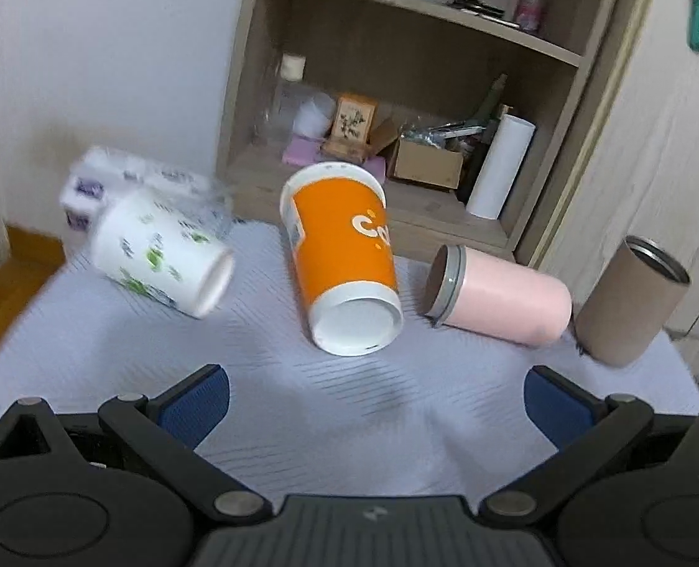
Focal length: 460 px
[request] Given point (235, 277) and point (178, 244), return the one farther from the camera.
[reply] That would be point (235, 277).
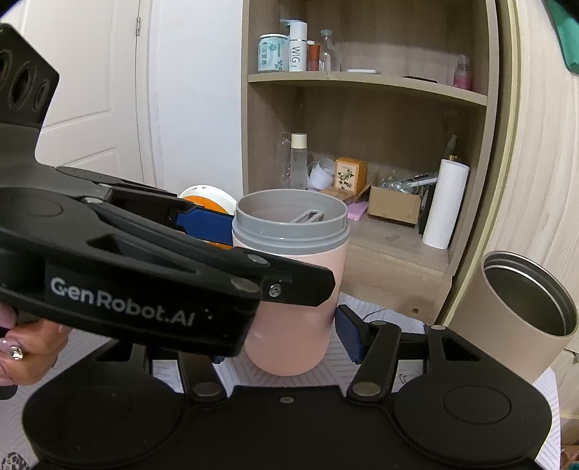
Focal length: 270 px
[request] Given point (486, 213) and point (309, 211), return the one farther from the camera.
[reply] That would be point (486, 213).
